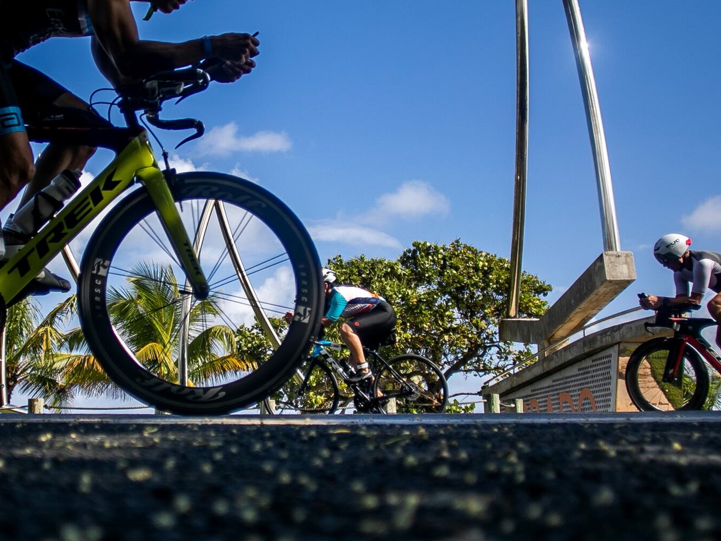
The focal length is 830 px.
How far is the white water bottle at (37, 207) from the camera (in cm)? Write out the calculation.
Opposite edges: (7, 242), (80, 171)
True size ~ 39.7 cm
Size in pixels = sqrt((80 - 7)**2 + (242 - 171)**2) = 102 px
Distance = focal length * true size / size in pixels = 830 * 39.7 / 102 = 323.0 cm
